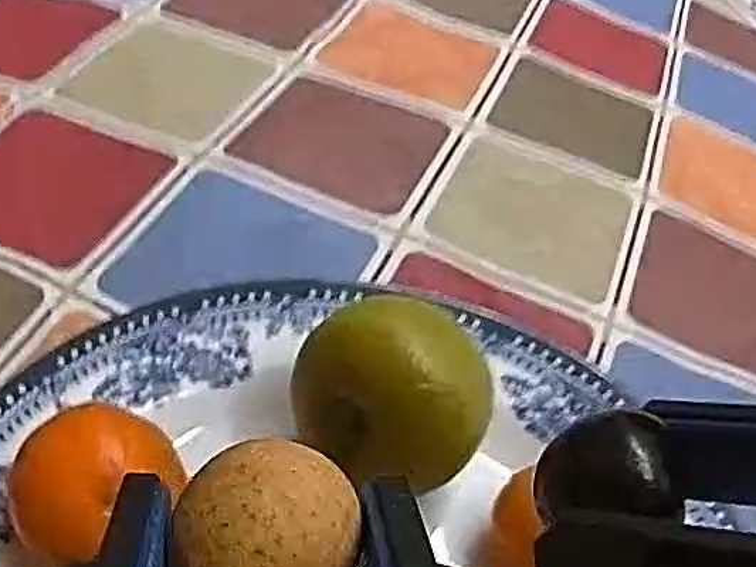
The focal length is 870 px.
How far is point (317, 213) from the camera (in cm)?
29.1
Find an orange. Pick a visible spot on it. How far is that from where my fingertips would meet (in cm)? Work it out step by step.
Where the fingertips would meet: pixel (262, 507), depth ≈ 13.1 cm
Orange: pixel (64, 478), depth ≈ 17.3 cm
Forward = object depth - fingertip depth = 17.3 - 13.1 = 4.2 cm
Right of the fingertips ≈ -4.1 cm
Down from the fingertips ≈ 0.6 cm
Distance = √(forward² + right² + down²) = √(4.2² + (-4.1)² + 0.6²) = 5.9 cm
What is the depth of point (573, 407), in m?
0.228
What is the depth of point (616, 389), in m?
0.229
